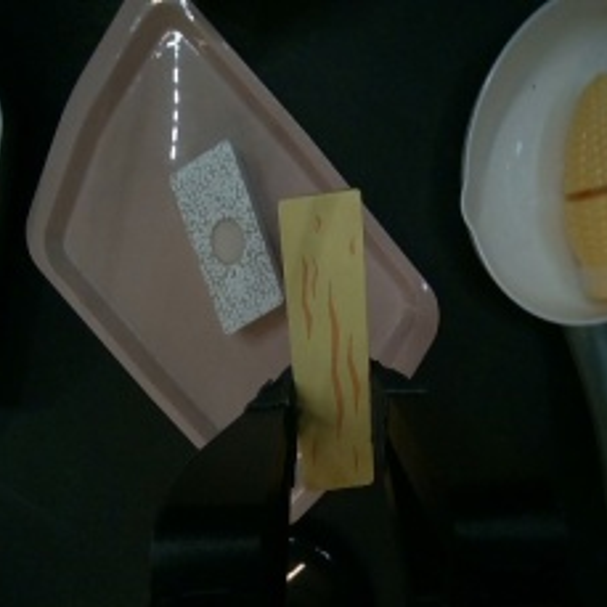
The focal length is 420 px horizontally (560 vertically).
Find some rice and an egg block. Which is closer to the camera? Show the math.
Rice: at (231, 234), depth ~ 21.6 cm
Egg block: at (330, 332), depth ~ 12.4 cm
Compare the depths: 12.4 < 21.6
Answer: egg block
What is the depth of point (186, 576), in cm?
7.1
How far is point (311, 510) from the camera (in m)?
0.261
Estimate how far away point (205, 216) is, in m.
0.216
